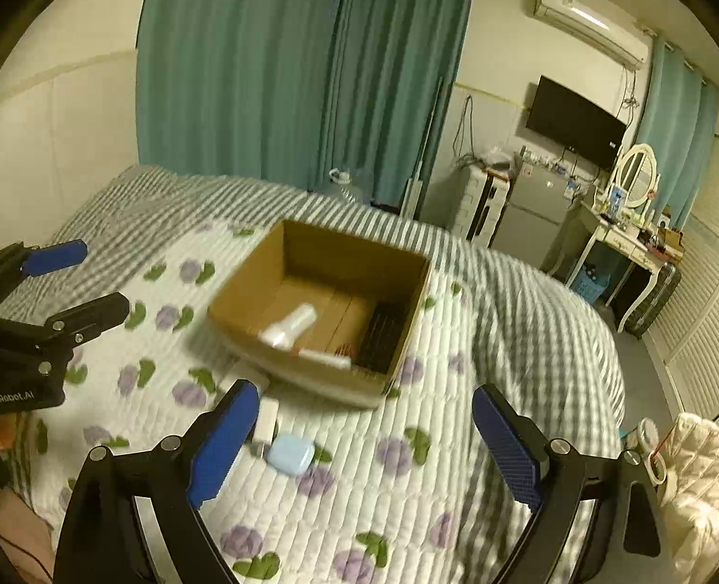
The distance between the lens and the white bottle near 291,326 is 37.4 centimeters.
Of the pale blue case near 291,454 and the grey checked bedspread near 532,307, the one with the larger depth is the grey checked bedspread.
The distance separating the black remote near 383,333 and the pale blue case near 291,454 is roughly 19.8 centimeters.
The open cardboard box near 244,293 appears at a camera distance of 36.2 centimeters.
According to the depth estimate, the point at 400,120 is 188.3 centimeters from the camera.
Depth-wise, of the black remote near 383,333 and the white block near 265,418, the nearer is the white block.
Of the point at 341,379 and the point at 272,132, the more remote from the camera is the point at 272,132.
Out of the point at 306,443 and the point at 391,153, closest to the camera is the point at 306,443.
